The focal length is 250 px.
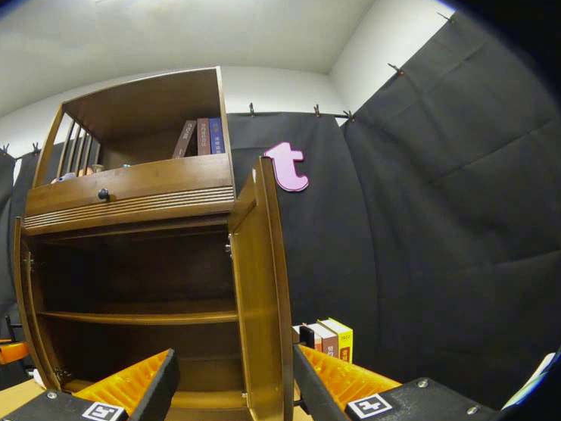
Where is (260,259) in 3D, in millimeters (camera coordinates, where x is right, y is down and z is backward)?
(-21, 57, -247)

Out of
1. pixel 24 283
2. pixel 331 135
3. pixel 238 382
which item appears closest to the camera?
pixel 24 283

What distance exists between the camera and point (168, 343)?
2.411ft

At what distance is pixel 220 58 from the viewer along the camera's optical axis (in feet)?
6.94

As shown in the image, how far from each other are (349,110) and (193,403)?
6.133 feet

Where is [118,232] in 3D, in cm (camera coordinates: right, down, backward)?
(-35.7, 4.7, -45.1)

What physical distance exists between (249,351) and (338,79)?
2902mm

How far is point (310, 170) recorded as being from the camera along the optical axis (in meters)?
1.23

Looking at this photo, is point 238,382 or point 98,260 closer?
point 238,382

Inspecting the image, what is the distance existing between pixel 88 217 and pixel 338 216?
1.03 meters

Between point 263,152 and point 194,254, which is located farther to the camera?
point 263,152

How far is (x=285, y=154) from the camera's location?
1.23 m

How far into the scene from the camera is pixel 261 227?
234mm

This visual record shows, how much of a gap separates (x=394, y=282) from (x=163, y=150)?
124.4cm

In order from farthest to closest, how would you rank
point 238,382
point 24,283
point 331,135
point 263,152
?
point 331,135, point 263,152, point 238,382, point 24,283

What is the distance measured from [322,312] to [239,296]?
0.70 metres

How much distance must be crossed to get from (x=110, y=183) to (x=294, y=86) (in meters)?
2.40

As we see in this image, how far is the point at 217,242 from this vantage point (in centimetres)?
89.3

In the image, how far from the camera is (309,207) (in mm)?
1148

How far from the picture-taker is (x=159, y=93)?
74.3 cm

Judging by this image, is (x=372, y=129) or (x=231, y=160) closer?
(x=231, y=160)

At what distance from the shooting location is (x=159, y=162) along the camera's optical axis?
0.51m

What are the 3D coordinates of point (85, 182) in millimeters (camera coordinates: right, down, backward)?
(-472, -96, -455)
